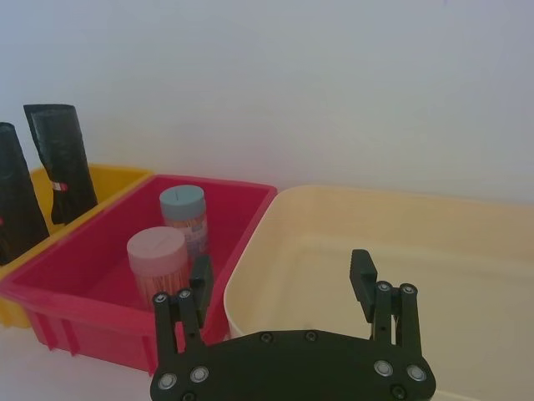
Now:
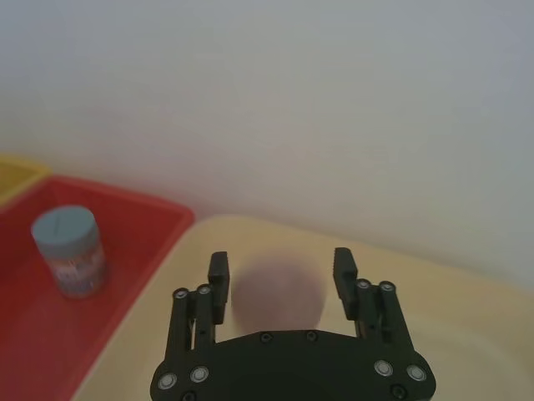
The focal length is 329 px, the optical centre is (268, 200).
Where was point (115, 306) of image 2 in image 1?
[218, 267]
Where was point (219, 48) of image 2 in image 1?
[291, 57]
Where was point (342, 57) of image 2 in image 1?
[387, 47]
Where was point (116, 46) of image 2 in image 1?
[209, 69]
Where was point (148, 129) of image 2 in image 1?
[231, 132]
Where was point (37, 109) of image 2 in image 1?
[139, 130]
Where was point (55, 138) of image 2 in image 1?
[150, 153]
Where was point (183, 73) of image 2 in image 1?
[261, 82]
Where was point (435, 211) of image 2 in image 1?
[480, 163]
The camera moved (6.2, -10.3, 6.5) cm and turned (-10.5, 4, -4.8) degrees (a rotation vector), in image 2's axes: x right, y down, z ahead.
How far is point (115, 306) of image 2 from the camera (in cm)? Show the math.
Match in image 1: (218, 267)
Lens distortion: small
Without the rotation = (218, 267) rotated by (10.5, -4, 4.8) degrees = (192, 201)
Parallax in y = 201 − 306 = -105 px
Pixels from centre = 201 − 200 = 1 px
Depth = (focal length × move down − pixels from centre × move ahead) / parallax = (329 × (-10.3) − 1 × 6.5) / (-105) = (-3388.7 − 6.5) / (-105) = -3395.2 / (-105) = 32.3 cm
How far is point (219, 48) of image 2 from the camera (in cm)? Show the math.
Match in image 1: (291, 57)
Lens distortion: small
Without the rotation = (291, 57) rotated by (10.5, -4, 4.8) degrees = (285, -19)
Parallax in y = -19 − 48 = -67 px
Pixels from centre = -19 − 200 = -219 px
Depth = (focal length × move down − pixels from centre × move ahead) / parallax = (329 × (-10.3) − (-219) × 6.5) / (-67) = (-3388.7 − (-1423.5)) / (-67) = -1965.2 / (-67) = 29.3 cm
